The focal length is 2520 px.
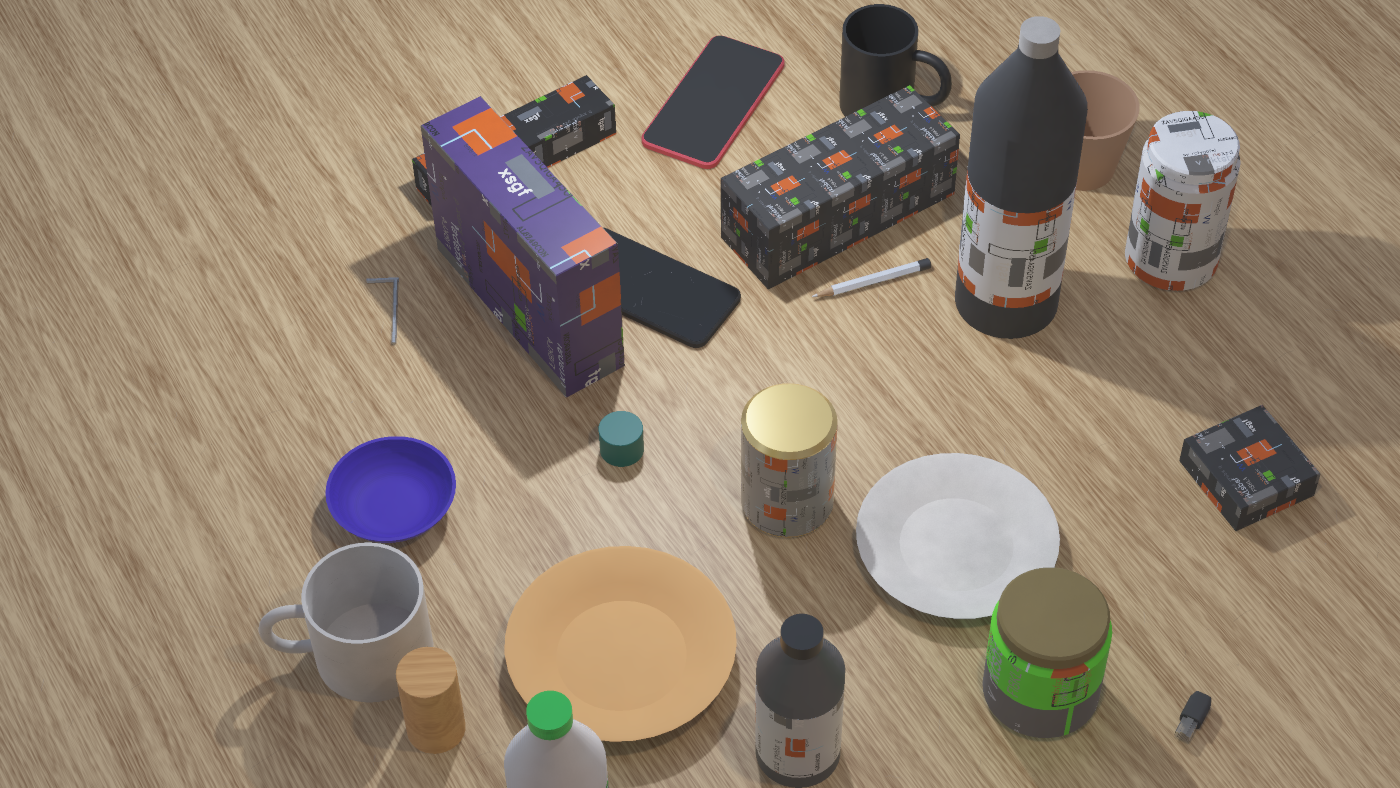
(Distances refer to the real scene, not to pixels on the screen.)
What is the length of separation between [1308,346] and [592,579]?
63.9cm

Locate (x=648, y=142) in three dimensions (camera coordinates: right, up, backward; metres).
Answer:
(-0.046, 0.225, -2.253)

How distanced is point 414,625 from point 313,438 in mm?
263

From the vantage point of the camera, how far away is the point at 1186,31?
2346 millimetres

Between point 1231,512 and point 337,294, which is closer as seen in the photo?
point 1231,512

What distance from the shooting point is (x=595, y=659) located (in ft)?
6.29

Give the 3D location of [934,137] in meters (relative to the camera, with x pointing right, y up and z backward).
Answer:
(0.201, 0.220, -2.157)

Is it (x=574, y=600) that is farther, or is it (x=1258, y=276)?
(x=1258, y=276)

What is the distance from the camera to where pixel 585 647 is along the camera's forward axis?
192.4 centimetres

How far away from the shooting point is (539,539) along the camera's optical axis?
199.3 cm

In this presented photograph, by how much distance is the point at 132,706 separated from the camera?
1901mm

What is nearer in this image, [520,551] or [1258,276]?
[520,551]

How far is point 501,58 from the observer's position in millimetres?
2335

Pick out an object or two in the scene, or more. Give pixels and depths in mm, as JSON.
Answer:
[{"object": "box", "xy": [1249, 467], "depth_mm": 1990}, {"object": "plate", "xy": [623, 640], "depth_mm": 1927}]

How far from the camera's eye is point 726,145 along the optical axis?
2.25 metres

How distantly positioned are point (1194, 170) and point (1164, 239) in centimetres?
8.1

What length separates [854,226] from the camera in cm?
216.3

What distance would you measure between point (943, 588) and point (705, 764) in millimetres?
240
